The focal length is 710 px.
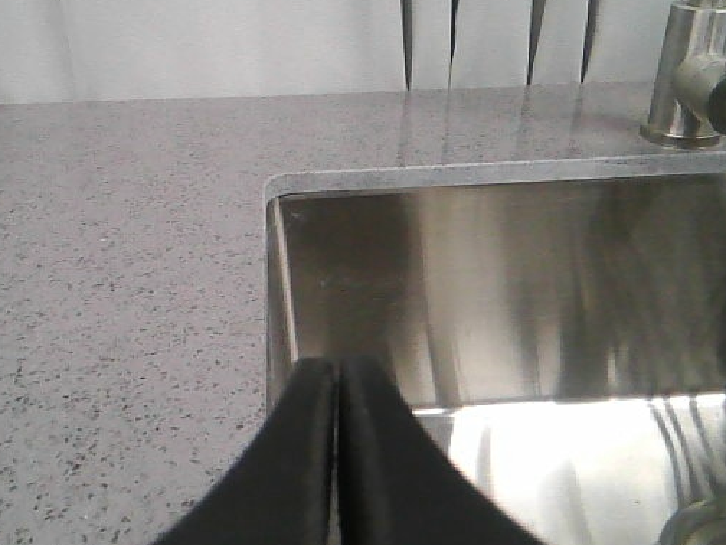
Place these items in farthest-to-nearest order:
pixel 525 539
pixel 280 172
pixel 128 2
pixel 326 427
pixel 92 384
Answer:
1. pixel 128 2
2. pixel 280 172
3. pixel 92 384
4. pixel 326 427
5. pixel 525 539

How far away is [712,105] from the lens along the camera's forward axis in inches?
17.27

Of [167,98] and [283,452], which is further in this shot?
[167,98]

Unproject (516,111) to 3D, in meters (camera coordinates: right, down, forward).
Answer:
(0.121, -0.128, 0.564)

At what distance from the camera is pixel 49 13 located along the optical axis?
54.8 cm

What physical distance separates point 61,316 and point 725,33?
0.426m

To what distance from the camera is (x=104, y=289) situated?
337 mm

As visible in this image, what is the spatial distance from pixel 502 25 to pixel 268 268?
0.354m

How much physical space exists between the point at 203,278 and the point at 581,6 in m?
0.425

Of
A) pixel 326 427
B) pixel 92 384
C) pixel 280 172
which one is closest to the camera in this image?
pixel 326 427

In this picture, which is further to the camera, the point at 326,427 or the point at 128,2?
the point at 128,2

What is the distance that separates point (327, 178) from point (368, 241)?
0.164 feet

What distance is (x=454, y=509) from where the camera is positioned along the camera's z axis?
76mm

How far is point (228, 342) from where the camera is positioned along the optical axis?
30.3 centimetres

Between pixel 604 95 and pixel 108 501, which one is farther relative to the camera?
pixel 604 95

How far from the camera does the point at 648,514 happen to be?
50.1 cm

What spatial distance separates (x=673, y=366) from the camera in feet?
1.910

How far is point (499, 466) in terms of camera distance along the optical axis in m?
0.523

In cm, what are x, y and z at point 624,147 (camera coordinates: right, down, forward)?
(18.0, -8.6, 49.6)

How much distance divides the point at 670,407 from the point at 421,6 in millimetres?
378

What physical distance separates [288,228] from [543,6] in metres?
0.321

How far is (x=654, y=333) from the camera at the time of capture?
1.854 ft

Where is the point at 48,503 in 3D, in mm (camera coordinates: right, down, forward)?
(-101, 74, 229)
